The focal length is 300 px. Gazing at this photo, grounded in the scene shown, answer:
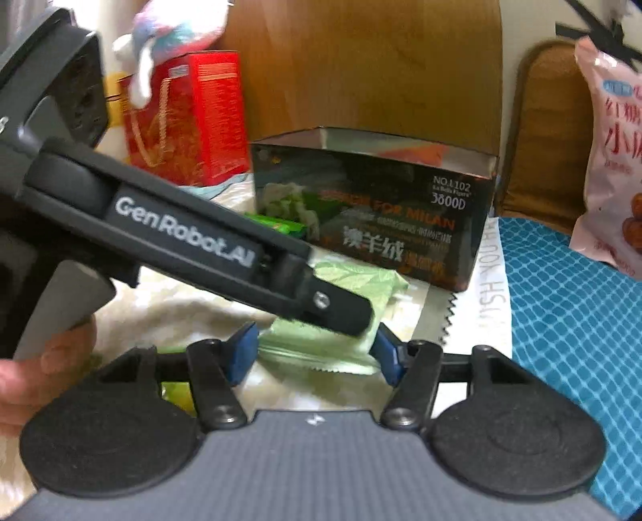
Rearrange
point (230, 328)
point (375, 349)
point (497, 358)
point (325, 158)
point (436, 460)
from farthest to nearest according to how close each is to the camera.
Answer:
point (325, 158) > point (230, 328) > point (375, 349) > point (497, 358) > point (436, 460)

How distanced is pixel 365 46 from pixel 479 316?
0.323m

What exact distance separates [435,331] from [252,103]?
0.414m

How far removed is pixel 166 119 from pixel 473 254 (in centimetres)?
41.9

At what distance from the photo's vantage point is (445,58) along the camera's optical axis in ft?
0.849

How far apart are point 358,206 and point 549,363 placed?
0.172m

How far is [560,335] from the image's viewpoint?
0.139 meters

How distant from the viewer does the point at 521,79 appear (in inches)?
9.01

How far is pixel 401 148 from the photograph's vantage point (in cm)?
29.1

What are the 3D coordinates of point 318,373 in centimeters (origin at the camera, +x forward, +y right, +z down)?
(14.9, 0.3, 6.2)

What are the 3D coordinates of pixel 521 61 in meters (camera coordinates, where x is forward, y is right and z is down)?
(0.218, 0.235, -0.219)

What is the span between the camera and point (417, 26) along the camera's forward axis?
249 mm

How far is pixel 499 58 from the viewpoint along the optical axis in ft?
0.738

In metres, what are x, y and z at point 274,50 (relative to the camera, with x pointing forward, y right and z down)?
(0.350, -0.055, -0.293)

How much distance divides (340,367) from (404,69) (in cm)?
33.0

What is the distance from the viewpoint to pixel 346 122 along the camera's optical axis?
37.4 centimetres

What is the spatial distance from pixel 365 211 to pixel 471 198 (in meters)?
0.078

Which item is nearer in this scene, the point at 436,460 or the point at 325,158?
the point at 436,460

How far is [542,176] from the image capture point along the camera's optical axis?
0.266 metres

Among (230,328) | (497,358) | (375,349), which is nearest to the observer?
(497,358)

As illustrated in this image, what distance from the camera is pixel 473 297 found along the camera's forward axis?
18.5cm

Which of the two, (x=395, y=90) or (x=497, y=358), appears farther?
(x=395, y=90)

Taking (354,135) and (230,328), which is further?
(354,135)
